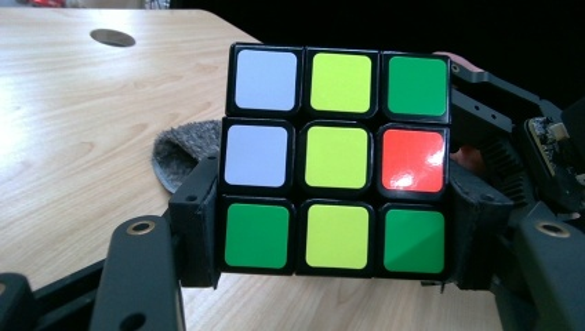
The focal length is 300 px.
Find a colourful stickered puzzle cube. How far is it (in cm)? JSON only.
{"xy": [334, 178], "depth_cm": 8.2}
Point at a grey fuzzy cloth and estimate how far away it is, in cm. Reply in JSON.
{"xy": [185, 142], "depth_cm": 22.2}
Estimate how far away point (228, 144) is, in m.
0.083
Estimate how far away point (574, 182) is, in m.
0.134
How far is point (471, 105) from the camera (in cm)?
14.8
